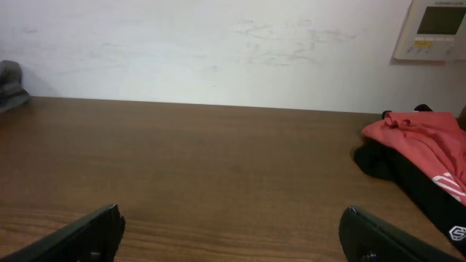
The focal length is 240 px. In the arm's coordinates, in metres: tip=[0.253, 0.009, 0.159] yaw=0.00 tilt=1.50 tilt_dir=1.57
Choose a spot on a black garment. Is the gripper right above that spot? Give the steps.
Black garment: at (382, 163)
Going straight down, the gripper lands: below the image
Offset right in the image ≈ 0.258 m
Offset up in the image ≈ 0.260 m
Image right, in the arm's axes = (cos(yaw), sin(yaw)) = (cos(0.00), sin(0.00)) = (1.000, 0.000)
Image up, in the arm's axes = (-sin(yaw), cos(yaw)) = (0.000, 1.000)
Move = offset right × image right + offset up × image up = 0.258 × (1.000, 0.000) + 0.260 × (0.000, 1.000) = (0.258, 0.260) m
New position = tip + move = (0.253, 0.009) + (0.258, 0.260) = (0.511, 0.269) m
Length of the move = √(0.258² + 0.260²) = 0.366 m
Lined up (within 0.02 m)? 0.366 ≥ 0.02, so no
